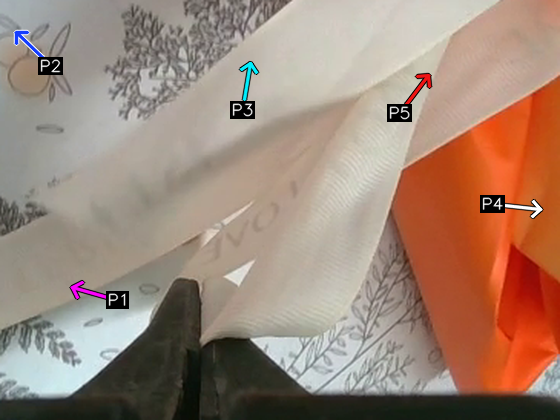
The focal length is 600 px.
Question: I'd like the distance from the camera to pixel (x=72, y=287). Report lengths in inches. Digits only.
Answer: 6.2

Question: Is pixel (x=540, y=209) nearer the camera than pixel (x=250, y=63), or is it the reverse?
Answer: pixel (x=250, y=63)

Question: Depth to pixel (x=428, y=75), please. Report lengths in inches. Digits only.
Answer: 5.2

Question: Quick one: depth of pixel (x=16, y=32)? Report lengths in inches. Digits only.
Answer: 5.5

